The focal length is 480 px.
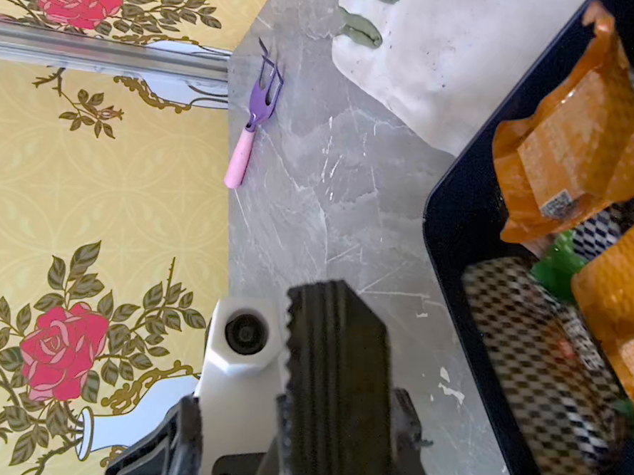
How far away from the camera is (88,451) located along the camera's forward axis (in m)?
0.73

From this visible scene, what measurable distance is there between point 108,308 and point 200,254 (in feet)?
0.52

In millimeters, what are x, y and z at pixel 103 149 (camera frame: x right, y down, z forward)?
(-348, -138, 787)

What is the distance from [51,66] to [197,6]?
27.3 centimetres

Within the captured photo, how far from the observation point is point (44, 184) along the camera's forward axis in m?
0.74

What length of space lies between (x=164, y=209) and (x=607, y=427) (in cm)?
73.7

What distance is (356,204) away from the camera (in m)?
0.41

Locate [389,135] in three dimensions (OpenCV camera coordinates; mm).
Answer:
(58, -76, 371)

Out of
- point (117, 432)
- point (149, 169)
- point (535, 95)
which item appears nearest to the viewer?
point (535, 95)

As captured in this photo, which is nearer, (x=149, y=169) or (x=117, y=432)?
(x=117, y=432)

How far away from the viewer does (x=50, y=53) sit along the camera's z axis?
2.437ft

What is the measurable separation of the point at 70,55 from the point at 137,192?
0.23m

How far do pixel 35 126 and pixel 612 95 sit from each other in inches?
31.90

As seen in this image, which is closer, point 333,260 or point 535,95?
point 535,95

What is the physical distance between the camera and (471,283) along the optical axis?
22.8 cm

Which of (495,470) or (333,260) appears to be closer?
(495,470)

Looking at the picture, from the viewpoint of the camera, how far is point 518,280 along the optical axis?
0.724 ft

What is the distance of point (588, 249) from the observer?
0.18m

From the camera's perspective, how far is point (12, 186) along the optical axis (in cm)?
72.7

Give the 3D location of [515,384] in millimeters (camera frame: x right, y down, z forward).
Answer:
(83, 56, 206)

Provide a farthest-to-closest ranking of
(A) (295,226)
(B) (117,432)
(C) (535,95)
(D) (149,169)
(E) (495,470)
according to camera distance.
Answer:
1. (D) (149,169)
2. (B) (117,432)
3. (A) (295,226)
4. (E) (495,470)
5. (C) (535,95)

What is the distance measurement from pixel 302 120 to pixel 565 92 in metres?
0.37

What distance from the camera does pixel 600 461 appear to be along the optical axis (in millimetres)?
187
